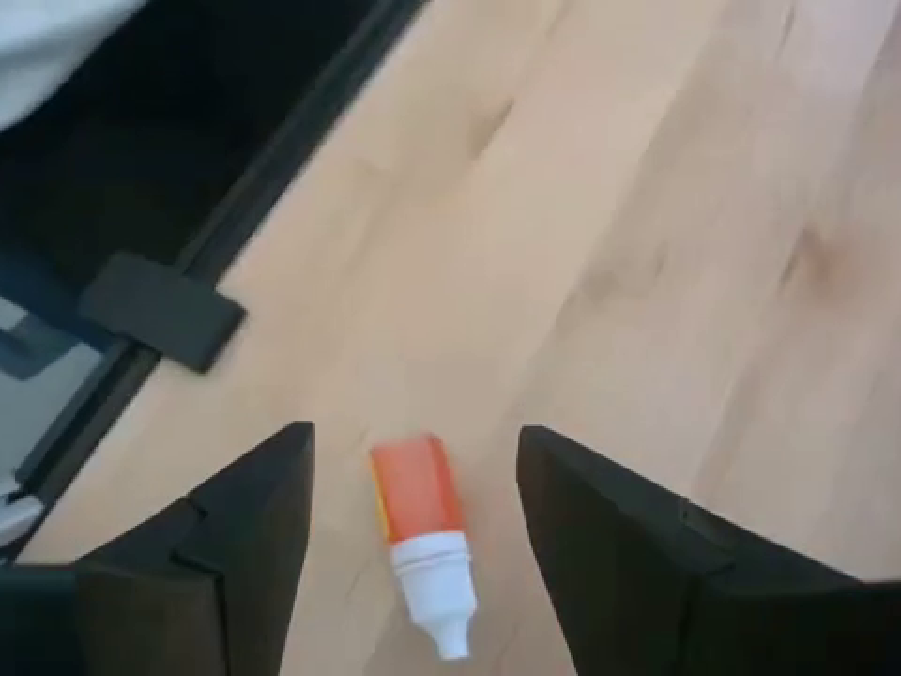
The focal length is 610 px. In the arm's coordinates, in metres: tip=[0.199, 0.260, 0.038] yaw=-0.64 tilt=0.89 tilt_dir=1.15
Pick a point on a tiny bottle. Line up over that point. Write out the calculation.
Tiny bottle: at (410, 468)
Spot straight below the gripper: (456, 495)
Offset right in the image ≈ -0.011 m
Offset up in the image ≈ 0.006 m
Image right, in the arm's axes = (cos(yaw), sin(yaw)) = (cos(-0.64), sin(-0.64)) = (0.802, -0.597)
Image up, in the arm's axes = (-sin(yaw), cos(yaw)) = (0.597, 0.802)
Move = offset right · image right + offset up · image up = -0.011 · (0.802, -0.597) + 0.006 · (0.597, 0.802) = (-0.005, 0.011) m
Target = tip + move = (0.199, 0.260) + (-0.005, 0.011) = (0.194, 0.271) m
Distance to move = √((-0.005)² + 0.011²) = 0.012 m
Lined up already (within 0.02 m)? 0.012 < 0.02, so yes
